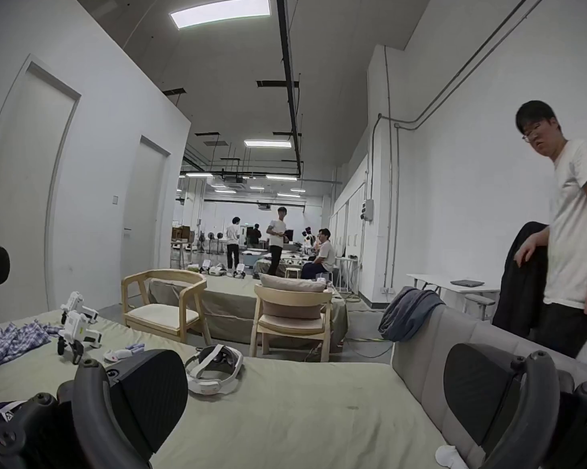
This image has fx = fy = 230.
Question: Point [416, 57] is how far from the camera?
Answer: around 304.4cm

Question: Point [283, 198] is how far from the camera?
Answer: around 782.1cm

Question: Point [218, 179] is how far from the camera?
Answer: around 788.5cm

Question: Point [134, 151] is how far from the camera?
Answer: around 251.3cm

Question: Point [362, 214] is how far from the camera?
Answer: around 402.0cm

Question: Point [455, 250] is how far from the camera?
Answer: around 226.2cm

